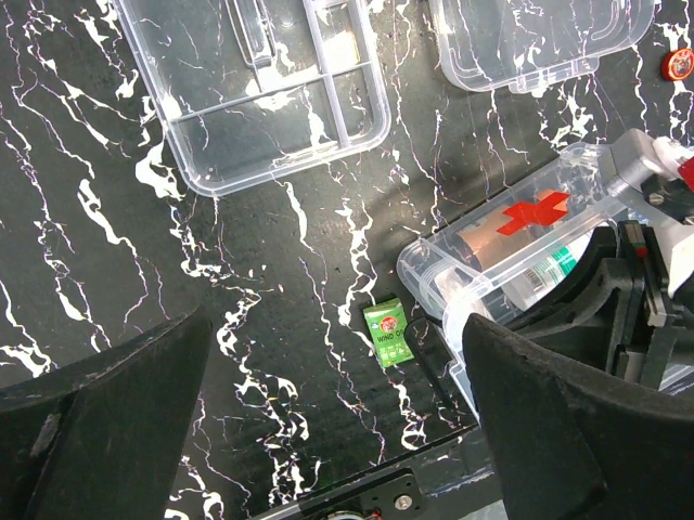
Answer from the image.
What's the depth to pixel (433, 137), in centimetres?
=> 34.8
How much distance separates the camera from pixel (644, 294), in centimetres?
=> 22.3
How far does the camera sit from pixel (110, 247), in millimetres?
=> 329
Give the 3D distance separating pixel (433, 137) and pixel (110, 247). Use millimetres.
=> 272
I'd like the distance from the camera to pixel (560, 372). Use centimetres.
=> 8.9
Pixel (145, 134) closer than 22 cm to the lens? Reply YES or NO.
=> NO
